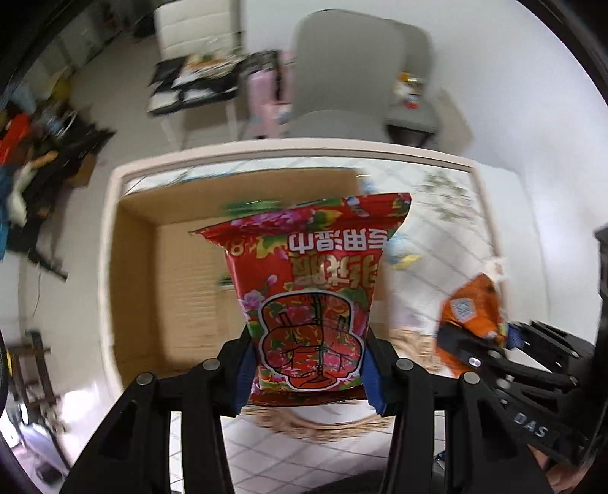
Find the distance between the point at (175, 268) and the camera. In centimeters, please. 32.7
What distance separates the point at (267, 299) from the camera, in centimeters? 8.9
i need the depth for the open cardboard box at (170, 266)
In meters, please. 0.327
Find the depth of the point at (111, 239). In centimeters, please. 22.3
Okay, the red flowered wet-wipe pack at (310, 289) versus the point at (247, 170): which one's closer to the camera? red flowered wet-wipe pack at (310, 289)
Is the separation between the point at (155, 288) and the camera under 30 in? yep
